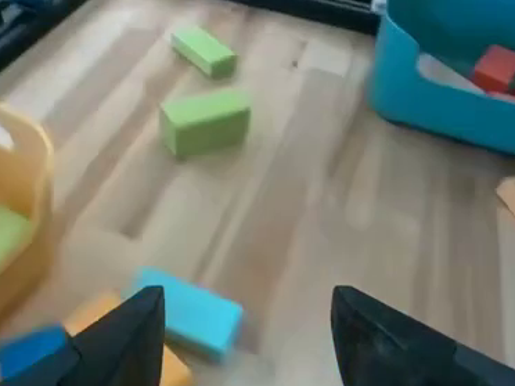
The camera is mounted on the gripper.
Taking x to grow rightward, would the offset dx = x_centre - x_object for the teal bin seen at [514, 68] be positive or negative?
negative

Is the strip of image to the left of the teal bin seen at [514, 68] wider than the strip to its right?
yes

